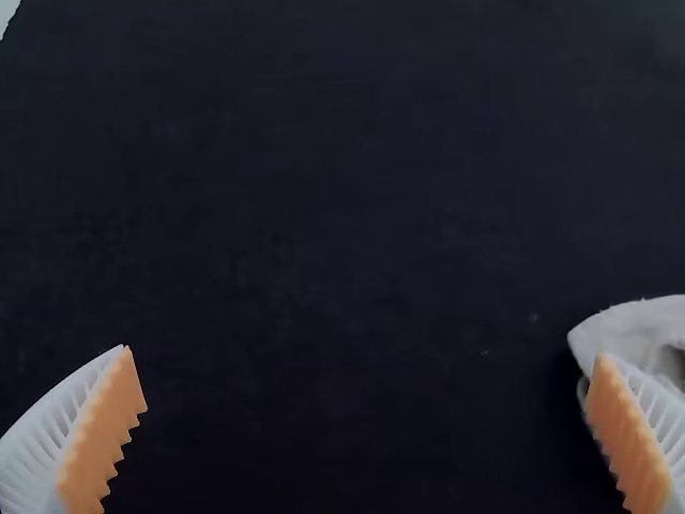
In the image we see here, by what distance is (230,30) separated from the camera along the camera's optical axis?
12.62 inches

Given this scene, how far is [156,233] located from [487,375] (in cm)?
15.1

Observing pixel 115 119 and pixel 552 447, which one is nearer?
pixel 552 447

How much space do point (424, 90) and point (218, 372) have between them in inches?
8.22

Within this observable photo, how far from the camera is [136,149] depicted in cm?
25.4

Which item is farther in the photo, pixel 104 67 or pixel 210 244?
pixel 104 67

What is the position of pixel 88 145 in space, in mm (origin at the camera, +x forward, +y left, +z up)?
(248, 134, 59)

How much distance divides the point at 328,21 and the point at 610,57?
26.1 centimetres

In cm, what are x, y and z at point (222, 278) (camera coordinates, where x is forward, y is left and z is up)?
(23.2, 5.9, -0.5)

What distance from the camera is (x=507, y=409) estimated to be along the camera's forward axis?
23.5cm

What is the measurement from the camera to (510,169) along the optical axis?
0.317 metres

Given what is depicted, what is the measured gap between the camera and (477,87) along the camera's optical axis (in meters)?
0.353

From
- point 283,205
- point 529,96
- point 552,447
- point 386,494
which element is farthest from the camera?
point 529,96

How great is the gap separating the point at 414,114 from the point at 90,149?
176 millimetres

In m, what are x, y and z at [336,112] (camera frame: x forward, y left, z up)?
(0.302, 0.017, 0.081)

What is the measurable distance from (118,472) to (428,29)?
0.335 meters

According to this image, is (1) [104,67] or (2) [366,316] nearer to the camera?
(2) [366,316]

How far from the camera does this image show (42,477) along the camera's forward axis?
0.080 meters

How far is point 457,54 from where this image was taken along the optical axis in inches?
14.52

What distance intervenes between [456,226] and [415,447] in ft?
0.370

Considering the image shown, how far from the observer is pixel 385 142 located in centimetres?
30.0

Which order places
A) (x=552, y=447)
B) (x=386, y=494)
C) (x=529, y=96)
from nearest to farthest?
(x=386, y=494) → (x=552, y=447) → (x=529, y=96)

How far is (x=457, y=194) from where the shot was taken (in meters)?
0.294
